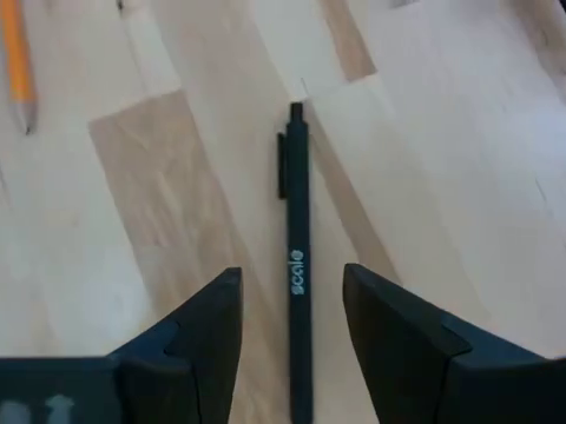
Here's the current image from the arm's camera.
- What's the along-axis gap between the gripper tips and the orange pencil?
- 101 mm
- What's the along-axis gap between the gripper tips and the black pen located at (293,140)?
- 76 mm
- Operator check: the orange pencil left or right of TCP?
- Left
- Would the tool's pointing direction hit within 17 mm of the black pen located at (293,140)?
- No
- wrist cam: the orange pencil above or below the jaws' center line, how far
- 74 mm up
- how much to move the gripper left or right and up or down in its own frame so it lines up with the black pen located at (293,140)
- 6 mm right, 29 mm up
